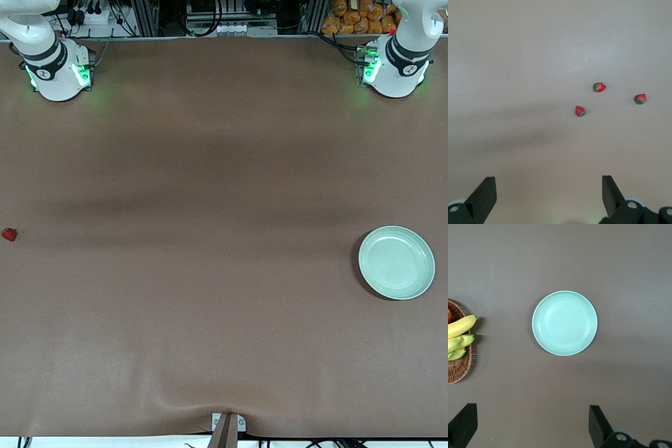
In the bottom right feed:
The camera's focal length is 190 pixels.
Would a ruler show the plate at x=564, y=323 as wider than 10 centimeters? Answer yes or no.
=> yes
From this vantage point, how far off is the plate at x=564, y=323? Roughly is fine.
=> It's roughly 60 centimeters from the lens.
